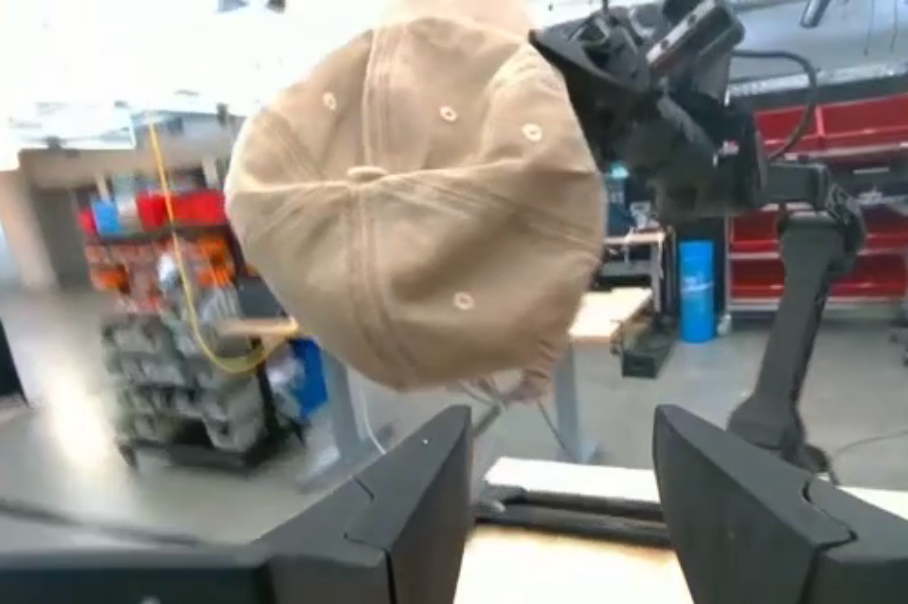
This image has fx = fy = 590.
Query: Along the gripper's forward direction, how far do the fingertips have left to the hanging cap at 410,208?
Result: I'd say 197 millimeters.
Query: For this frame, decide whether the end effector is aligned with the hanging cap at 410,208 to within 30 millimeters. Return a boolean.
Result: False
